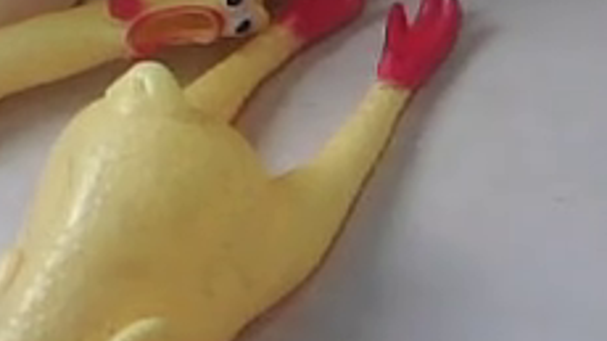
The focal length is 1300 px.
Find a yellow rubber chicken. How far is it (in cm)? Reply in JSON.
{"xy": [164, 239], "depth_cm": 36.6}
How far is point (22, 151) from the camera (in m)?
0.489
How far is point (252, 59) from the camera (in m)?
0.466
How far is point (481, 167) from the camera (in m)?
0.425
